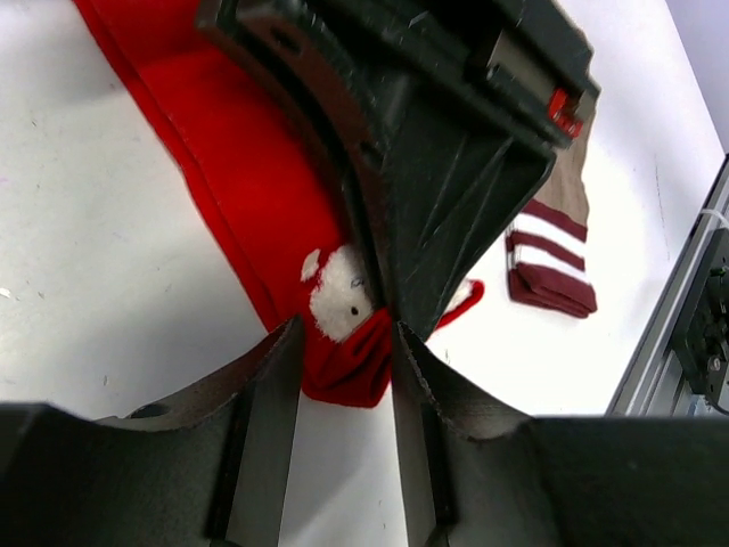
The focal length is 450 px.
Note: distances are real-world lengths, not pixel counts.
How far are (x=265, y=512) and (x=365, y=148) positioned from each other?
8.9 centimetres

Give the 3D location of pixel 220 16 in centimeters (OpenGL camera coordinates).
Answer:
(-3.3, 6.0, -10.3)

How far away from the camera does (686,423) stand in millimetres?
33

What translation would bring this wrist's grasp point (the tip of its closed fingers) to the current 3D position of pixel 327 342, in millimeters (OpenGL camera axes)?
(-7, -6, -8)

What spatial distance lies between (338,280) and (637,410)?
24.9 cm

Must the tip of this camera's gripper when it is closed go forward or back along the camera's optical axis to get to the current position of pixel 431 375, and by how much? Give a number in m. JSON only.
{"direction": "back", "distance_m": 0.053}

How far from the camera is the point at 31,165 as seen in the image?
0.120 metres

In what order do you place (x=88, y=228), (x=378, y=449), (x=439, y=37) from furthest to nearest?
(x=378, y=449)
(x=88, y=228)
(x=439, y=37)

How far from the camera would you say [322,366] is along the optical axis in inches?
6.09

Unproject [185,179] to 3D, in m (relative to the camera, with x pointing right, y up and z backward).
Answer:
(-0.058, 0.031, -0.144)

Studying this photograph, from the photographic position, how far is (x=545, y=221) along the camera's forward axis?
0.255 meters

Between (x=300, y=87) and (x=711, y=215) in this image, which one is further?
(x=711, y=215)

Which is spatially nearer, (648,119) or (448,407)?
(448,407)

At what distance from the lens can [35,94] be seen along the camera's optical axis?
0.123m

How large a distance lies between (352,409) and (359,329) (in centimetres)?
3.2

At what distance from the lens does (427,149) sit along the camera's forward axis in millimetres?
126

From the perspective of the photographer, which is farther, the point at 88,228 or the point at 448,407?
the point at 88,228

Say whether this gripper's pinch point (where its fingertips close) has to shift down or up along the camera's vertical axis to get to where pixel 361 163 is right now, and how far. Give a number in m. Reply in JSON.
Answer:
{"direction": "up", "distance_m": 0.048}

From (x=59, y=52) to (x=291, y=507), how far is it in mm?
157

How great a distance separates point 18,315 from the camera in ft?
0.371

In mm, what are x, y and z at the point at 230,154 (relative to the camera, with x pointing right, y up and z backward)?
(-45, 42, -151)

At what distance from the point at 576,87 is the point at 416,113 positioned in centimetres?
4.6

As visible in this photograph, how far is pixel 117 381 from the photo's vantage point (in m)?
0.124

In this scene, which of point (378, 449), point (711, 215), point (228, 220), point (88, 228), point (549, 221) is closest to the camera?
point (88, 228)

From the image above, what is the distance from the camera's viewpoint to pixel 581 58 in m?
0.118

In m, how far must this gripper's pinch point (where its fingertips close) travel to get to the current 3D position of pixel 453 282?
0.041

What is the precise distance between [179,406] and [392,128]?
3.06 inches
